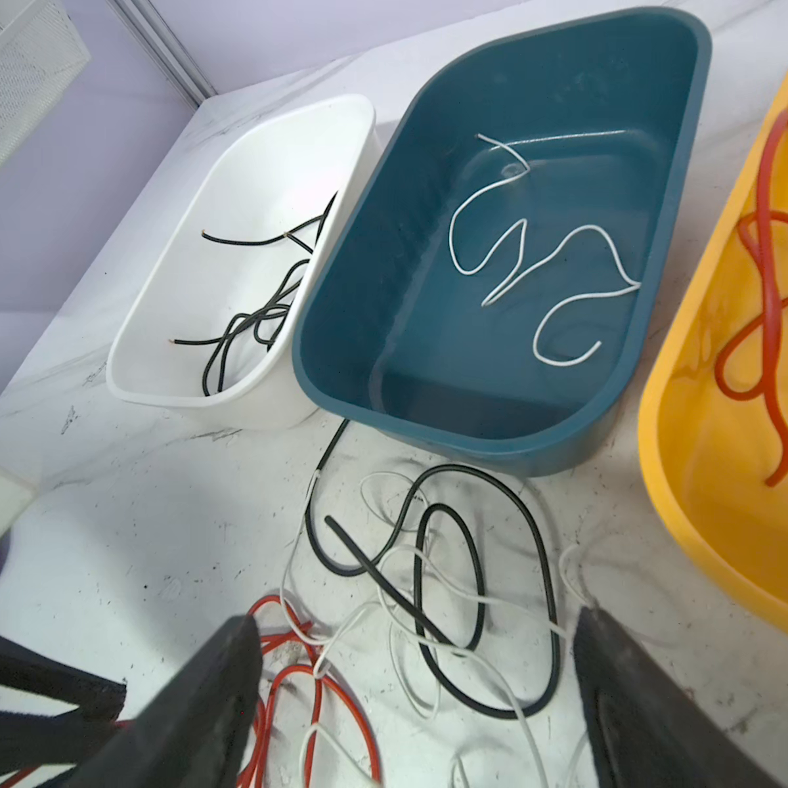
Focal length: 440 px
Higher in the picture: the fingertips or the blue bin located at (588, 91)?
the blue bin located at (588, 91)
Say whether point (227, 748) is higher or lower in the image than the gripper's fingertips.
lower
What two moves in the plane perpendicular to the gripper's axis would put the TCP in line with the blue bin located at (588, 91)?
right: 112 mm / up: 114 mm
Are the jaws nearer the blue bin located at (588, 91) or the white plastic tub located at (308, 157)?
blue bin
